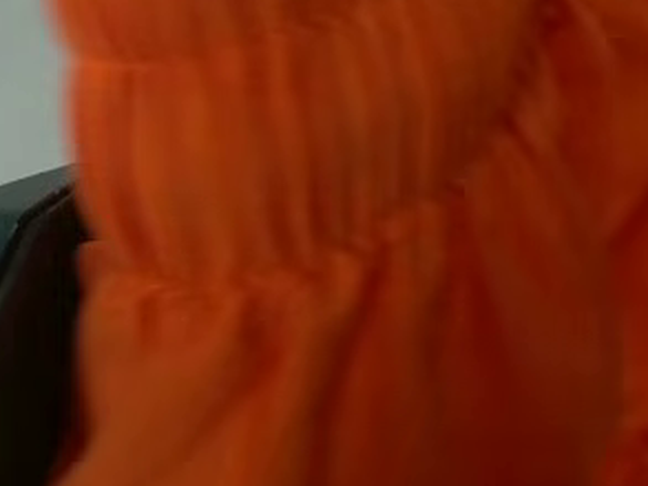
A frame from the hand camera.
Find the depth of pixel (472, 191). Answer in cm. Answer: 8.2 centimetres.
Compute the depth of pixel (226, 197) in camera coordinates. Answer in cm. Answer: 6.9 centimetres.
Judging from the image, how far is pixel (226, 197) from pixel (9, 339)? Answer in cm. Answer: 2.0 centimetres.
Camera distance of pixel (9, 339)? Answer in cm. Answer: 6.9 centimetres.
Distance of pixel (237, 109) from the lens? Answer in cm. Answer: 6.7 centimetres.
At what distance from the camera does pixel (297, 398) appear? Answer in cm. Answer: 6.9 centimetres.
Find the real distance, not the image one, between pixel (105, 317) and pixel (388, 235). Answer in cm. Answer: 2.4 centimetres.
